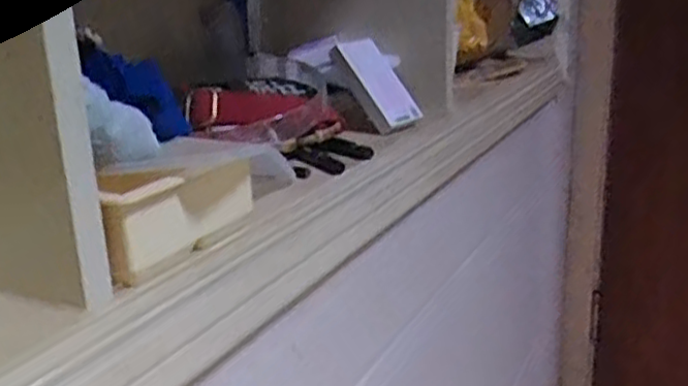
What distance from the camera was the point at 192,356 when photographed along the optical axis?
1.291ft

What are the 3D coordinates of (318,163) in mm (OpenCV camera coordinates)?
(-19, -22, 549)

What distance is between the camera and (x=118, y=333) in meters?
0.336

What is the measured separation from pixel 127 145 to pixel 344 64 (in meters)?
0.324

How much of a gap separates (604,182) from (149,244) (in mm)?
1220

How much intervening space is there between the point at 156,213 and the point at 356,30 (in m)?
0.458

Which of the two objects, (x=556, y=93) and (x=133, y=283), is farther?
(x=556, y=93)

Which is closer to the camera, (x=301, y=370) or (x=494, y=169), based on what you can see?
(x=301, y=370)

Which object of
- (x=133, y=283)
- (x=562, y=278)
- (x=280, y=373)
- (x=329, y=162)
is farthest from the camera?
(x=562, y=278)

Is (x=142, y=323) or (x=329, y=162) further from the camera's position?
(x=329, y=162)

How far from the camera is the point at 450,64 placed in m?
0.755

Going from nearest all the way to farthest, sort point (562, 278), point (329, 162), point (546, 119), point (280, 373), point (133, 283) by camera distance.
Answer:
point (133, 283) < point (329, 162) < point (280, 373) < point (546, 119) < point (562, 278)

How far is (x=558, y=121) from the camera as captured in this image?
135.5 cm

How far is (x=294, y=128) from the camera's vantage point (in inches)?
22.09

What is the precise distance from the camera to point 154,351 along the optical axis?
36.2 centimetres

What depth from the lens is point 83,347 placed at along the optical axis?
0.317m

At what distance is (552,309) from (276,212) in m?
1.234

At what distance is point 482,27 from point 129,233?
76.5 centimetres

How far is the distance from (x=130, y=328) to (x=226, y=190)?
0.089m

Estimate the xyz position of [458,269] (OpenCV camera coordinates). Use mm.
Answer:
(226, 152, 1457)

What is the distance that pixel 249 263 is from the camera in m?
0.447

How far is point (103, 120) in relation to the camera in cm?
34.9

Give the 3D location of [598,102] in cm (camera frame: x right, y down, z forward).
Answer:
(49.6, -17.6, 143.4)
